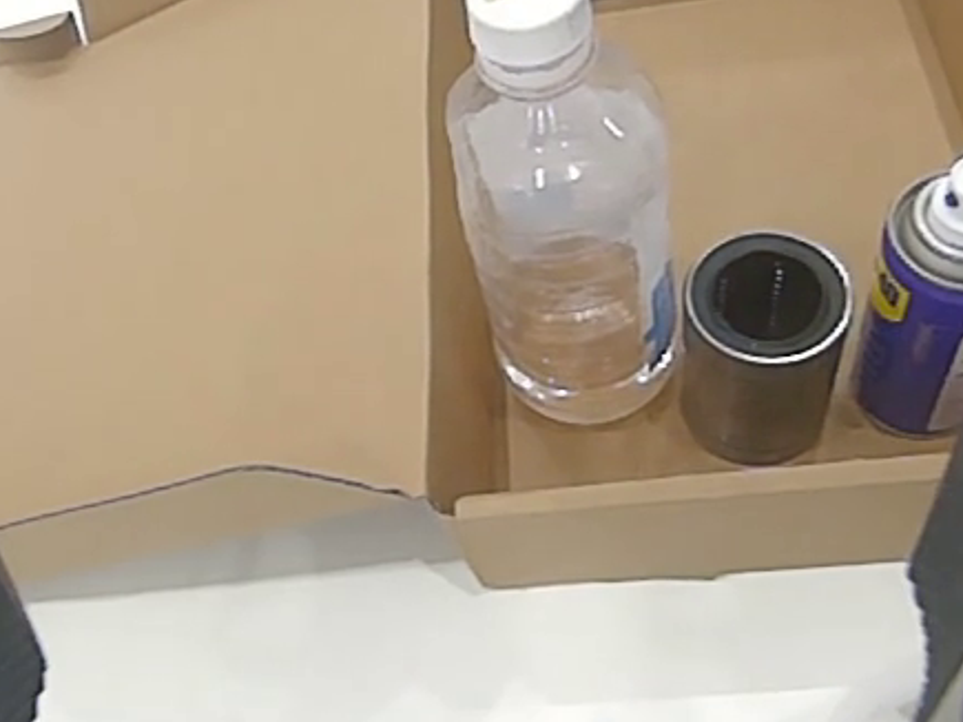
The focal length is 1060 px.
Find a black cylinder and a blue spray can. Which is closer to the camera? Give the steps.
Black cylinder: at (771, 308), depth ≈ 33.5 cm
Blue spray can: at (957, 300), depth ≈ 29.5 cm
Depths: 29.5 < 33.5
Closer: blue spray can
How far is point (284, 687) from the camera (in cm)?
36.2
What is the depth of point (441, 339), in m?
0.358
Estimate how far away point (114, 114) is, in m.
0.506
